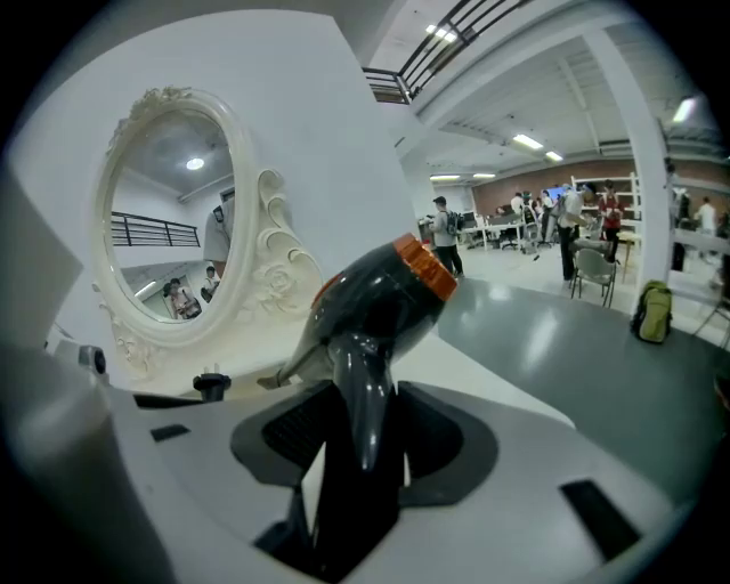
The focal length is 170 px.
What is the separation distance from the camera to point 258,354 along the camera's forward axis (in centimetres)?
26.7

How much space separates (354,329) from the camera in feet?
0.345

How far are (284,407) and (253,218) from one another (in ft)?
1.143

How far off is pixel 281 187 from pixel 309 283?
0.693 ft

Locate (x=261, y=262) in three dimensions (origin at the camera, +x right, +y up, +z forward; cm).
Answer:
(-21.3, 6.2, 31.7)

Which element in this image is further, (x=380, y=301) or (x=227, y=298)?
(x=227, y=298)

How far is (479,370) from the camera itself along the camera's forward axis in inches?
8.47

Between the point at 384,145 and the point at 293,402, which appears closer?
the point at 293,402

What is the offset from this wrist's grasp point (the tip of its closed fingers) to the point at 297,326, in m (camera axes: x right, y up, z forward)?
(-0.138, -0.016, 0.234)

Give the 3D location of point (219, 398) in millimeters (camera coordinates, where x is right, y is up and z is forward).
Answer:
(-124, -88, 105)

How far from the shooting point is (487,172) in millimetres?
3546

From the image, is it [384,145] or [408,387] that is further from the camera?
[384,145]

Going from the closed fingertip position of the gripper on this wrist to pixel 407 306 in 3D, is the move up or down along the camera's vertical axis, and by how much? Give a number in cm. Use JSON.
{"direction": "up", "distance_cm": 4.6}

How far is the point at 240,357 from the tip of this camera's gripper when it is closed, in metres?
0.294

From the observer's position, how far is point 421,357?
27.9 centimetres

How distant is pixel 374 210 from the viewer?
425 mm

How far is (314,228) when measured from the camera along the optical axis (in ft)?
1.223

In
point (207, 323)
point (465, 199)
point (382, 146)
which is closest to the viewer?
point (207, 323)

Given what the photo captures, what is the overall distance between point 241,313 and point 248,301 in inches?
1.23

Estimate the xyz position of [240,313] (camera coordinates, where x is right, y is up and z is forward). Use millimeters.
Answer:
(-273, -42, 323)

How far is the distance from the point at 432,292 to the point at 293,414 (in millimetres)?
97

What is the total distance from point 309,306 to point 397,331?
29.4cm

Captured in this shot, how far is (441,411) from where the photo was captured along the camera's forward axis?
0.065 m

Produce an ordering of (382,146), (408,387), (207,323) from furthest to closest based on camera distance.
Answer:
(382,146) → (207,323) → (408,387)

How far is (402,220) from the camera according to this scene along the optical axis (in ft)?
1.518

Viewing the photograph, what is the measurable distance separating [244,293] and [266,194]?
0.679 ft

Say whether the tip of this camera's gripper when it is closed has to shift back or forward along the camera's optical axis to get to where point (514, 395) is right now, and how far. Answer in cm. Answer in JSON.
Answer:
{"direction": "forward", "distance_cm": 5.1}
